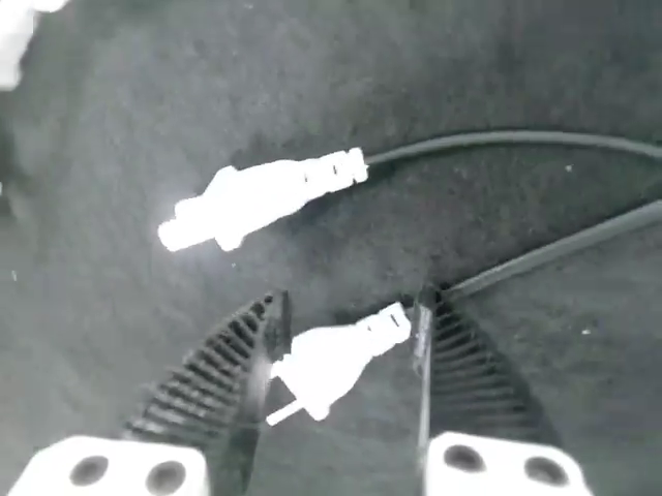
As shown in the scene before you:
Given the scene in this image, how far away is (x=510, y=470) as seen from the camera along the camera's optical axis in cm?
7.3

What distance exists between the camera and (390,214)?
125 mm

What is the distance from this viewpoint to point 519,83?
10.8 centimetres

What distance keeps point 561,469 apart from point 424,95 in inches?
3.23

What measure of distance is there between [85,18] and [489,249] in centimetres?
12.2

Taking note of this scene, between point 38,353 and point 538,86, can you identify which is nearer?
point 538,86

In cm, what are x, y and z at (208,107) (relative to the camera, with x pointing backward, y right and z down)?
(-12.5, -3.1, -3.5)

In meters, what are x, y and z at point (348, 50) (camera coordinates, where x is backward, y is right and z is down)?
(-0.113, 0.006, -0.046)

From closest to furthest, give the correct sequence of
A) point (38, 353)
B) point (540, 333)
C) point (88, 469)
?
point (88, 469) < point (540, 333) < point (38, 353)

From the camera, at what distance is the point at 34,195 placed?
0.478 ft

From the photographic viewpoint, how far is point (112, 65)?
12.6 centimetres

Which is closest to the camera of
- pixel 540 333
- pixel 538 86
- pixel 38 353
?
pixel 538 86

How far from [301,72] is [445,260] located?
0.201 feet

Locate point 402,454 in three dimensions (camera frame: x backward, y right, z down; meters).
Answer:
(-0.152, 0.025, 0.069)

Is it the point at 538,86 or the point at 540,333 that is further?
the point at 540,333

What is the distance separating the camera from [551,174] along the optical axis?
0.371 feet

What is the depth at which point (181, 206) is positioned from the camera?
0.418 ft

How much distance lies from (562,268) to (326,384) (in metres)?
0.071

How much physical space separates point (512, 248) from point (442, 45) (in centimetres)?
5.3

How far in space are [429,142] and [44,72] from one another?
0.107 metres

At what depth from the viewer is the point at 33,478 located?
0.236ft

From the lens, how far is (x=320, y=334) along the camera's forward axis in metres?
0.136

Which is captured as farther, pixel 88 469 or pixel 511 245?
pixel 511 245
